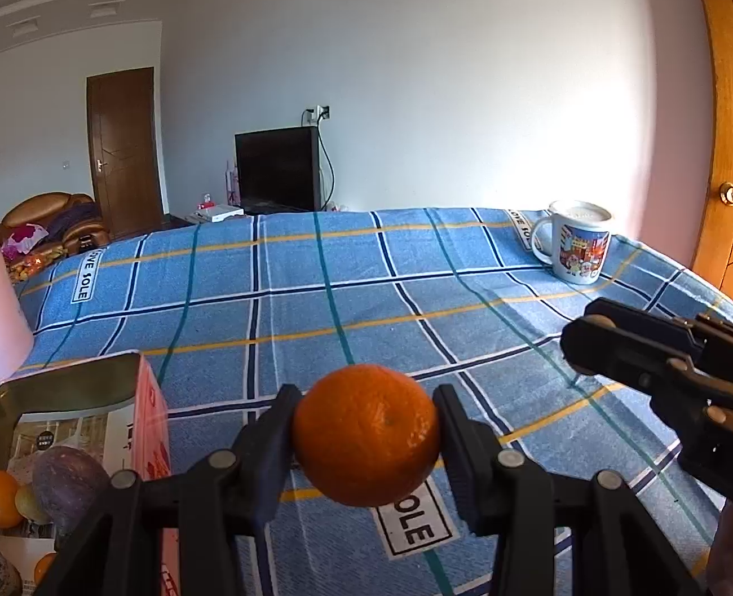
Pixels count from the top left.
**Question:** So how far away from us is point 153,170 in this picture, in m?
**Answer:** about 3.47 m

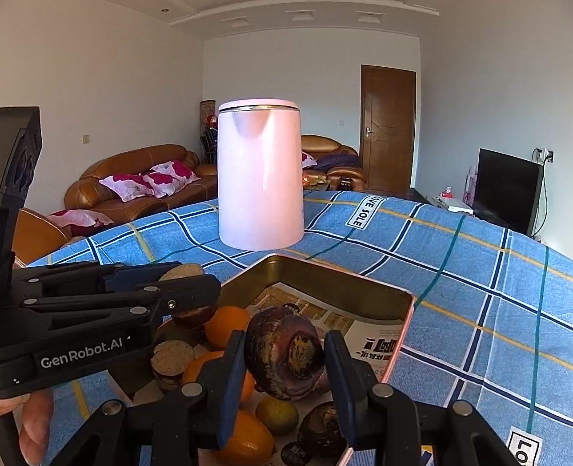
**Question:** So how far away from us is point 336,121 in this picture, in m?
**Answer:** about 3.96 m

